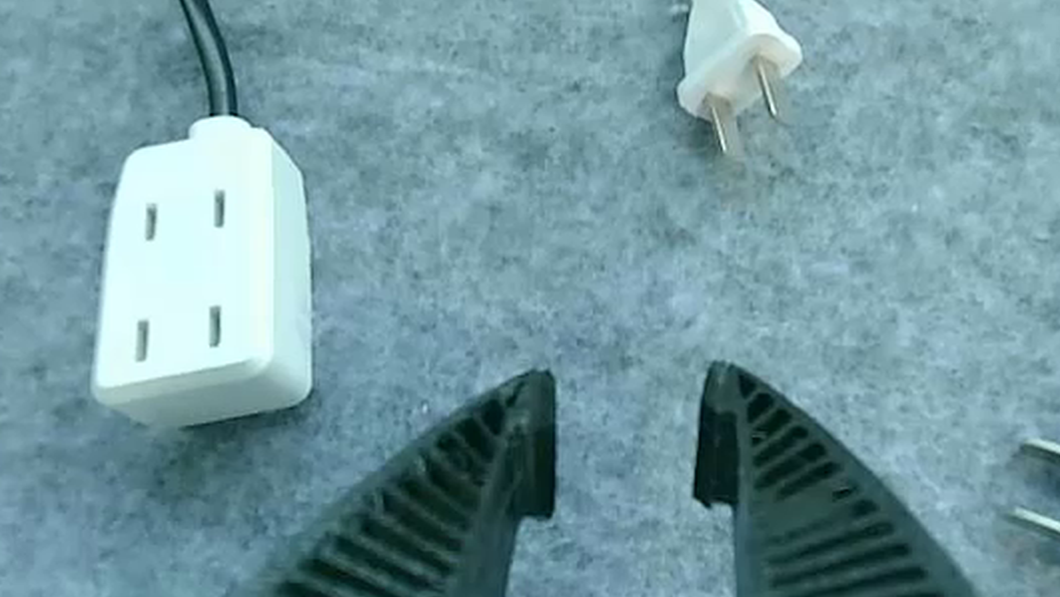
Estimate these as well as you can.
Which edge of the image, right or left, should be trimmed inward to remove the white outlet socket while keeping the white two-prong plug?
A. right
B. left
B
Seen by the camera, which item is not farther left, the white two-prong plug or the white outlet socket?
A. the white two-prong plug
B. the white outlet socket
A
